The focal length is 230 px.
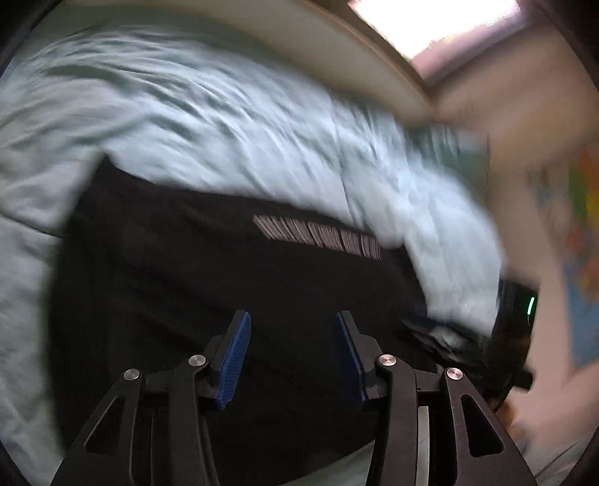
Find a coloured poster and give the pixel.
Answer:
[577, 224]

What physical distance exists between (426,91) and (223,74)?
0.845 m

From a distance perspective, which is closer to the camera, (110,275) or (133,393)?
(133,393)

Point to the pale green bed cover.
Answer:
[187,111]

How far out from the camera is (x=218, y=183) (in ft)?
0.841

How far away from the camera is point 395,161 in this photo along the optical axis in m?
0.623

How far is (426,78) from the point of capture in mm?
619

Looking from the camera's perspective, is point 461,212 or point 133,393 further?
point 461,212

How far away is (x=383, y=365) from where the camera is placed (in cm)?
7.1

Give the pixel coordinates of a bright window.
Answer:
(430, 22)

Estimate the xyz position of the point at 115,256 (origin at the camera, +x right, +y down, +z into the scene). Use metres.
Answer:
(-0.156, 0.002, 0.153)

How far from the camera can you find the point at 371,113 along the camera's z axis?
24.27 inches

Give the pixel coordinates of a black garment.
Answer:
(232, 276)

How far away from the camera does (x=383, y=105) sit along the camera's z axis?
2.156ft

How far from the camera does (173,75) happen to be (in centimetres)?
25.4

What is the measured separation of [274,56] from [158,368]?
2.215 feet

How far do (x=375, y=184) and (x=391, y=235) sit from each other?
0.445 feet

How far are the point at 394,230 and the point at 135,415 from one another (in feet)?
1.746

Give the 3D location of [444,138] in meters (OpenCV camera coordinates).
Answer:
(0.557, -0.438, 0.656)

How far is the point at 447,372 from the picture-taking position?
0.064 m
